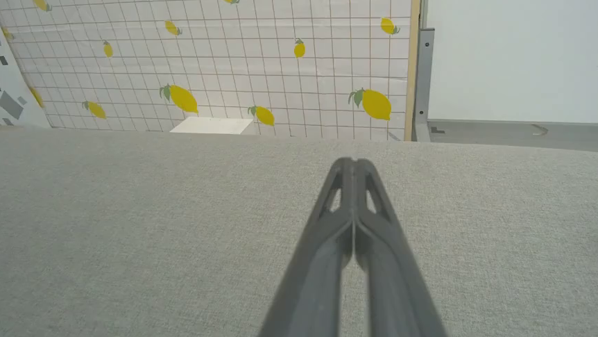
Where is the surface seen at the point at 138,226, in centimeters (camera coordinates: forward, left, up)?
(34.4, 14.7, -5.3)

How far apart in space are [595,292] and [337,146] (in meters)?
0.291

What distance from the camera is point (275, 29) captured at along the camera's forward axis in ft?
2.915

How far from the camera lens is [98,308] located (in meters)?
0.275

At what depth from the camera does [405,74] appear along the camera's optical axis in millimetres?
850

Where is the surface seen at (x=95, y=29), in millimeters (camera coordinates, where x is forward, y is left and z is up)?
(1043, 597, 410)

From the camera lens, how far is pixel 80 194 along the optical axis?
0.401 metres

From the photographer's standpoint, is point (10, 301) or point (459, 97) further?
point (459, 97)

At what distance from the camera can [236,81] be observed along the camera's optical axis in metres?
1.011

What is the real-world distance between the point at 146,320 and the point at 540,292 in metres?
0.277

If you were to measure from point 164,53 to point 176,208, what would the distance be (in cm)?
80.8

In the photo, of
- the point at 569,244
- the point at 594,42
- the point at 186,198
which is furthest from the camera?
the point at 594,42

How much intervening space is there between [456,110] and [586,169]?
2.399 feet

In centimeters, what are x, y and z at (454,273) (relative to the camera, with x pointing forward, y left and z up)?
(25.3, -11.7, -7.9)

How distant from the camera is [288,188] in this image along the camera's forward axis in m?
0.366

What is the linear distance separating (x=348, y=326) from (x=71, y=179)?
373mm

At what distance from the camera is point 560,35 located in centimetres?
82.4

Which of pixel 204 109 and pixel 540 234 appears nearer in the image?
pixel 540 234

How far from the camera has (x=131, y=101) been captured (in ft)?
3.822

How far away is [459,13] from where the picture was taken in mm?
869

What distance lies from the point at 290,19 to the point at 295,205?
66.8cm

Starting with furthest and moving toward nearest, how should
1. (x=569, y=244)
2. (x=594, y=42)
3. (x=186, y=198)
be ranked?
(x=594, y=42) → (x=186, y=198) → (x=569, y=244)

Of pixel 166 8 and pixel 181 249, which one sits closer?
pixel 181 249
